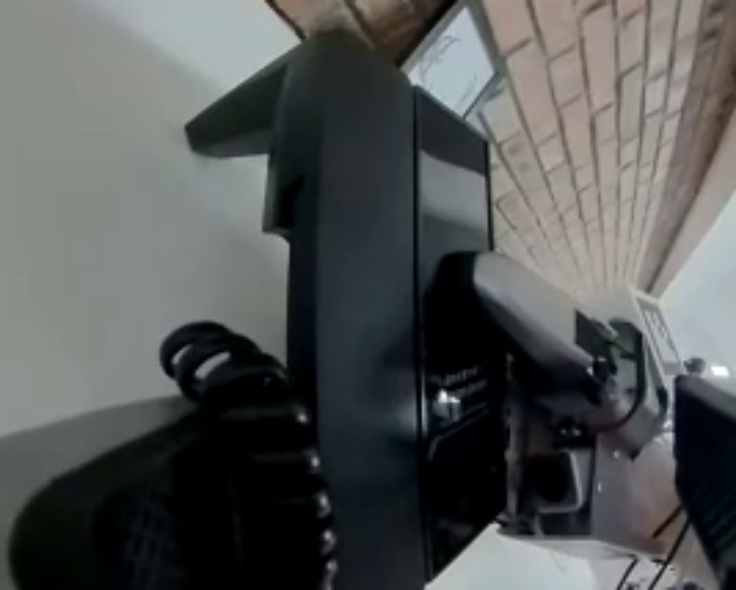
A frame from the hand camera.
Would you say the point at (423, 67) sits under 60 cm away from the camera?
A. No B. Yes
B

distance from the point at (147, 191) to the point at (423, 67)?
A. 14.9 cm B. 29.9 cm
B

Looking at this photo, what's the depth of the point at (632, 351)?
A. 10.5 cm B. 65.8 cm C. 35.7 cm D. 19.4 cm
D

Estimate how far from the lens the point at (649, 92) is.
A. 11.7 cm B. 56.6 cm C. 19.8 cm D. 33.5 cm
B

Find the depth of the point at (547, 497).
A. 36.6 cm B. 19.0 cm
B

How much distance lies between the point at (632, 351) and the point at (547, 497), point to point?
A. 8.6 cm B. 6.0 cm
A

How far into the scene is the point at (533, 318), counting from the camera?
A. 17.5 cm B. 9.9 cm C. 30.7 cm D. 53.9 cm
A

